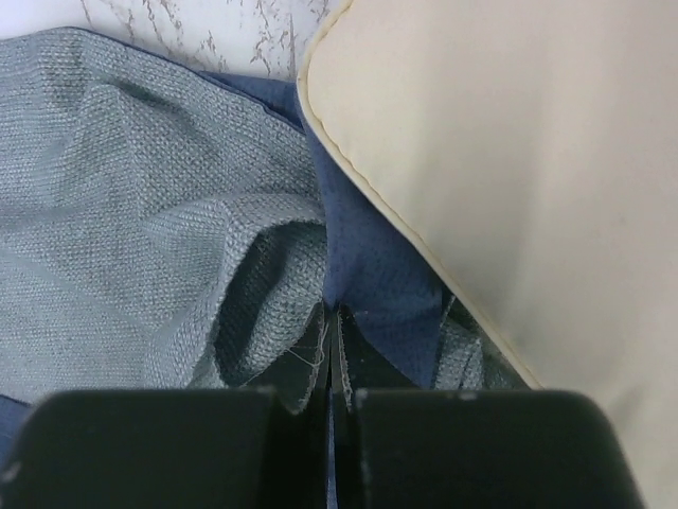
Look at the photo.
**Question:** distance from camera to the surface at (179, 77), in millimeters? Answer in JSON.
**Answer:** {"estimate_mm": 200}

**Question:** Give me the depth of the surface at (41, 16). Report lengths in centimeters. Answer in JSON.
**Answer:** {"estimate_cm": 22.4}

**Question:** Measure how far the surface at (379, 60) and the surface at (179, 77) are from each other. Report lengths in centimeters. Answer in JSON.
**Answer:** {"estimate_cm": 12.5}

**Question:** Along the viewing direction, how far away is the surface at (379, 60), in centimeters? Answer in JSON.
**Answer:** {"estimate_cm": 11.7}

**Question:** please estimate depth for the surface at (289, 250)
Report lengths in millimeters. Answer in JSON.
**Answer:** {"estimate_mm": 191}

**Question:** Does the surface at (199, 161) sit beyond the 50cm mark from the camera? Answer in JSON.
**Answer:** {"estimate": false}

